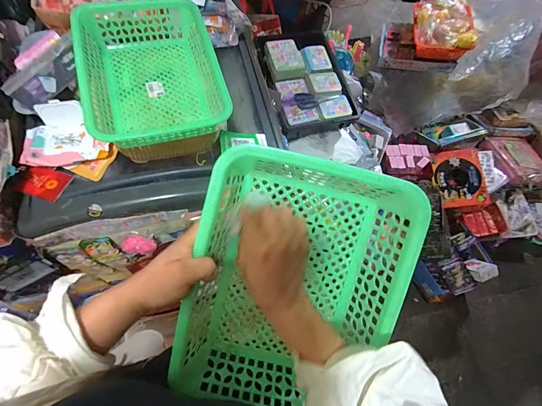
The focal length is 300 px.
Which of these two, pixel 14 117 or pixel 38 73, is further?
pixel 14 117

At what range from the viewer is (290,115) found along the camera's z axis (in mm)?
1002

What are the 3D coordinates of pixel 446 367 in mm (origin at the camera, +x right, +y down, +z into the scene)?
(807, 757, 1378)

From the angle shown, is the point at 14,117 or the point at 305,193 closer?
the point at 305,193

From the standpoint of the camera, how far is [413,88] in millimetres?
1320

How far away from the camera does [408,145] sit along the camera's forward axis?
4.331ft

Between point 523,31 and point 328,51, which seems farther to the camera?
point 523,31

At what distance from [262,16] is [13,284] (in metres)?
1.190

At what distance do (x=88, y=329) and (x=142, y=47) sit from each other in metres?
0.556

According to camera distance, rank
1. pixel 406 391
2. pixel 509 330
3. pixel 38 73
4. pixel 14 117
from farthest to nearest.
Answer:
pixel 509 330
pixel 14 117
pixel 38 73
pixel 406 391

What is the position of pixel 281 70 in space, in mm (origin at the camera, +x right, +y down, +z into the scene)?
(37, -464, 1045)

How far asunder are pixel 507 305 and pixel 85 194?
72.78 inches

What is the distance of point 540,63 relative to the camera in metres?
1.370

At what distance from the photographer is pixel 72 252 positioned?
65.4cm

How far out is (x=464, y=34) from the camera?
111.3 centimetres

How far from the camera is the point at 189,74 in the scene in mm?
610

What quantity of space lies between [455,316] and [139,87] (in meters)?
1.600

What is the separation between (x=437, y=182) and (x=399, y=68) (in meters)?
0.521

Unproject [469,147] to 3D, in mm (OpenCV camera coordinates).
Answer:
(891, -251, 1344)

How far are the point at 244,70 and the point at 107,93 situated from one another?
16.16 inches

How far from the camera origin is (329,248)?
391mm

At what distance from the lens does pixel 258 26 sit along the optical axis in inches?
46.48

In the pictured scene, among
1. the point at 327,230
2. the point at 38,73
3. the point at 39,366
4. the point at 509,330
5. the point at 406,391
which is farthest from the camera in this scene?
the point at 509,330
